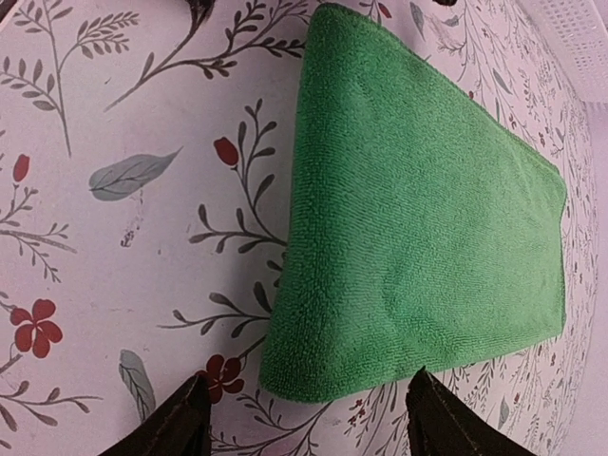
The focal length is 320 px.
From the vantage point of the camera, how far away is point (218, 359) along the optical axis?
10.0 cm

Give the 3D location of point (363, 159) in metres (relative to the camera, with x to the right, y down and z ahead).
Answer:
(0.021, -0.024, 0.113)

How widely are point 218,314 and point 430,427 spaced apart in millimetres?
74

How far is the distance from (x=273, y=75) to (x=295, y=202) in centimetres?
5.4

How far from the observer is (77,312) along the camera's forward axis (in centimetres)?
7.9

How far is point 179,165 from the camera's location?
0.323 ft

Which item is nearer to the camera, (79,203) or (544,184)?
(79,203)

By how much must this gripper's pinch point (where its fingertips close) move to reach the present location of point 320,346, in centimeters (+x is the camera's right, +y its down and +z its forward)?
(0.3, -1.6, 0.1)

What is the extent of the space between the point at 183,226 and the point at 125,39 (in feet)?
0.234

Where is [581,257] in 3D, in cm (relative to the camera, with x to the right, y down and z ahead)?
(37.4, 4.3, 32.5)

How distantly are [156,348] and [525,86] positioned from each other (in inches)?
14.54

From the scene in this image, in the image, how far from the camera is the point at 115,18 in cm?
8.7

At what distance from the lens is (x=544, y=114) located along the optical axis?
282 mm

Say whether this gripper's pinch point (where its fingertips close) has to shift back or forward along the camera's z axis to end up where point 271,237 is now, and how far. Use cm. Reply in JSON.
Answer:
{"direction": "forward", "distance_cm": 1.9}

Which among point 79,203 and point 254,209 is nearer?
point 79,203

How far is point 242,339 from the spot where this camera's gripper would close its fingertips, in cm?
2.9

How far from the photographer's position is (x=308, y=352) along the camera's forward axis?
93mm

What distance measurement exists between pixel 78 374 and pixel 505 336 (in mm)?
211

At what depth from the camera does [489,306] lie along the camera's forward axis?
0.155 m

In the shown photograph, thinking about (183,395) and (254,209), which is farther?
(254,209)

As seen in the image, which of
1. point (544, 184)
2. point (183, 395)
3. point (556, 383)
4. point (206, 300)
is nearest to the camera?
point (183, 395)

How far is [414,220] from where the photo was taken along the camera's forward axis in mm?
128

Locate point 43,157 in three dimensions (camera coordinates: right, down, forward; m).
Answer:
(-0.081, -0.021, 0.076)

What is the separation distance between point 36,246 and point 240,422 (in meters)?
0.090

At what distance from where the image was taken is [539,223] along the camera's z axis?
0.660 ft

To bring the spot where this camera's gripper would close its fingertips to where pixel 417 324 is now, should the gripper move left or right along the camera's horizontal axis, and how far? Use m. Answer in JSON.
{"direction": "right", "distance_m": 0.045}

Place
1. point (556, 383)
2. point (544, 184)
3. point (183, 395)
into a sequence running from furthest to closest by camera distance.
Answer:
point (556, 383) → point (544, 184) → point (183, 395)
